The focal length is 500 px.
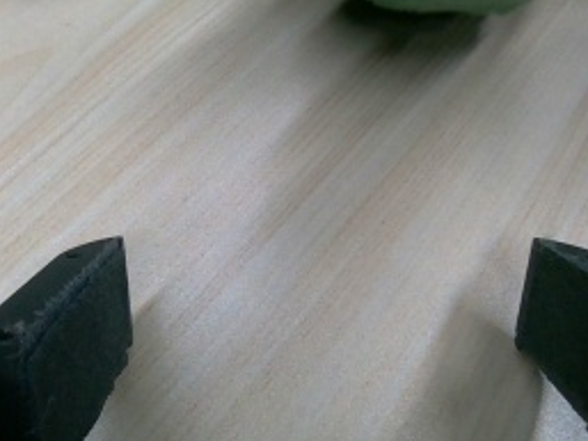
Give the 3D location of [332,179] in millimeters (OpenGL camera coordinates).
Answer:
(9, 10, -123)

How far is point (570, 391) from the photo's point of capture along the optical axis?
77 mm

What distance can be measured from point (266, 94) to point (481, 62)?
6.2cm

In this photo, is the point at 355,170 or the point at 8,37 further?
the point at 8,37

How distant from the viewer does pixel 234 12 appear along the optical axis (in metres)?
0.152

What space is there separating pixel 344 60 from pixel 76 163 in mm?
78

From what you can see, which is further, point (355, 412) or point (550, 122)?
point (550, 122)

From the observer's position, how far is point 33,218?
11.5 centimetres

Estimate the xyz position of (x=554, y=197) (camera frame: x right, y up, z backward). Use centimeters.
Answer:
(6.3, 0.5, -12.2)

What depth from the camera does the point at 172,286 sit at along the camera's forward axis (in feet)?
0.353

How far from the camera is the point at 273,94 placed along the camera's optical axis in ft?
0.446

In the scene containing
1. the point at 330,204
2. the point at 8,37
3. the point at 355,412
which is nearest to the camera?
the point at 355,412

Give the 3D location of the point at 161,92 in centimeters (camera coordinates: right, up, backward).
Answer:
(-3.6, 3.5, -13.5)

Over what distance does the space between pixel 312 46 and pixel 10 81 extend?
8.5 centimetres

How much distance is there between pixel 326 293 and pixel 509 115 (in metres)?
0.072

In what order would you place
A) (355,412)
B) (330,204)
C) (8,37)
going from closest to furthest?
(355,412) → (330,204) → (8,37)

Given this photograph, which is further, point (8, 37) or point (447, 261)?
point (8, 37)

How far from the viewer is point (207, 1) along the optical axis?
0.508 feet

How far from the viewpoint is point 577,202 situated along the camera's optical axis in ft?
0.397

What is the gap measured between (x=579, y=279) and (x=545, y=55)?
0.096 meters

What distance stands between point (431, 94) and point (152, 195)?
79mm

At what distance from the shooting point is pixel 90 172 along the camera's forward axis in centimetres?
12.2

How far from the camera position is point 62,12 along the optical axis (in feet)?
0.496
